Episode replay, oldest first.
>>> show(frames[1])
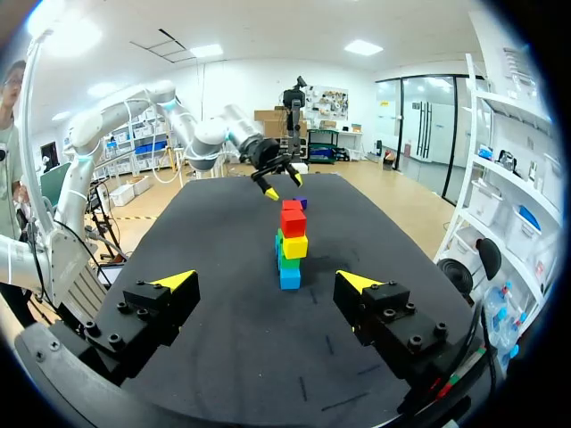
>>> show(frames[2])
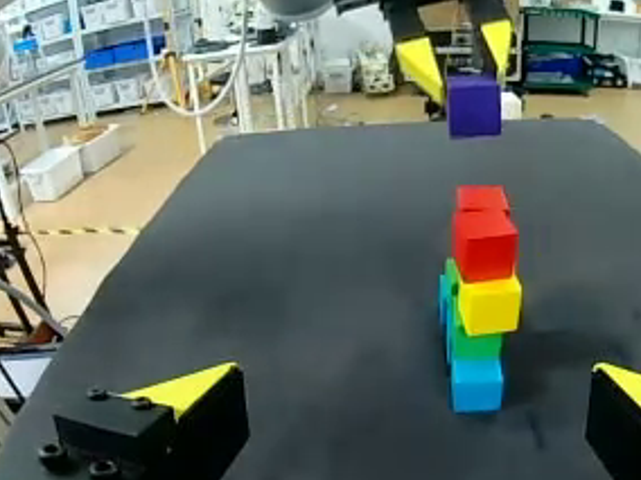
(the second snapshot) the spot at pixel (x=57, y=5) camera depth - 4.0 meters
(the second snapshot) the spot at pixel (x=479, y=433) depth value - 0.3 meters
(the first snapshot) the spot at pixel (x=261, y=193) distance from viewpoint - 0.6 meters
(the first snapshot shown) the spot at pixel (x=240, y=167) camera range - 3.7 meters
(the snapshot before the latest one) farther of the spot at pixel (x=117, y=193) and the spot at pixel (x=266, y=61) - the spot at pixel (x=266, y=61)
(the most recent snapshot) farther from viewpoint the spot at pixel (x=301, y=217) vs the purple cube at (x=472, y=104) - the spot at pixel (x=301, y=217)
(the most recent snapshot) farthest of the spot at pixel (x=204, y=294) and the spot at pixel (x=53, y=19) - the spot at pixel (x=53, y=19)
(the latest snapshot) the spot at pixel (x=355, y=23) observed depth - 3.9 meters
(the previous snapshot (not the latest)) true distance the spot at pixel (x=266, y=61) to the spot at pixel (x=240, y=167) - 2.6 meters
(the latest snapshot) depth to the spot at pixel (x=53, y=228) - 2.4 meters
